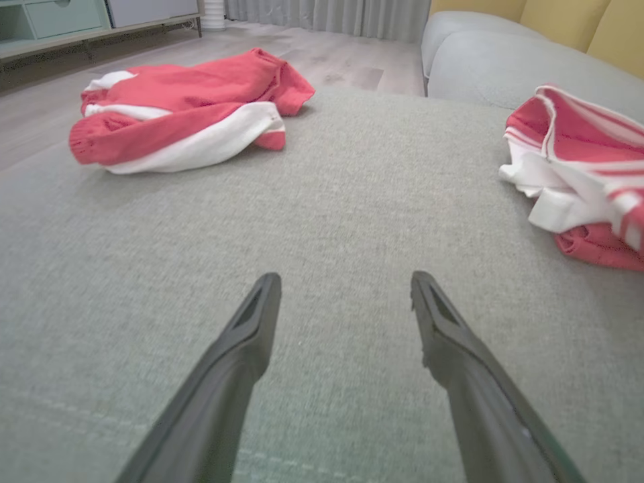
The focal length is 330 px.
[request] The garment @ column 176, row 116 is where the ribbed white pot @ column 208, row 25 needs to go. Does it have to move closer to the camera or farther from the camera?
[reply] closer
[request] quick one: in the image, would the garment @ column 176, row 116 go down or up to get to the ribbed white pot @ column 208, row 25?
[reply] up
